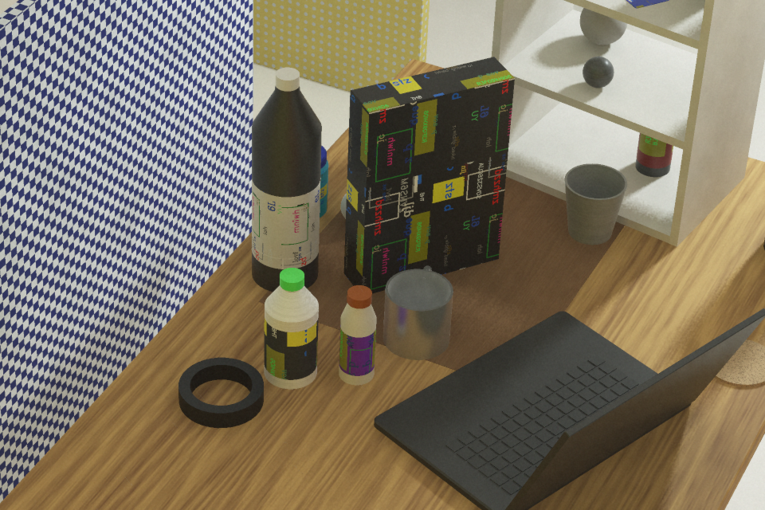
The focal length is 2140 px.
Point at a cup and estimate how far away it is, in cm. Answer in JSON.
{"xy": [593, 202], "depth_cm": 284.9}
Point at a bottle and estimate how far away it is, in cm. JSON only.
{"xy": [358, 337], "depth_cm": 261.1}
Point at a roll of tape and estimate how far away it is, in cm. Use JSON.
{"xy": [225, 412], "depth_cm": 257.2}
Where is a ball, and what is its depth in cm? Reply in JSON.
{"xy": [601, 27], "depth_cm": 295.8}
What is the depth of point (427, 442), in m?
2.56
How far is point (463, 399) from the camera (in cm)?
262.4
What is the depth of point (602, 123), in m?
3.12
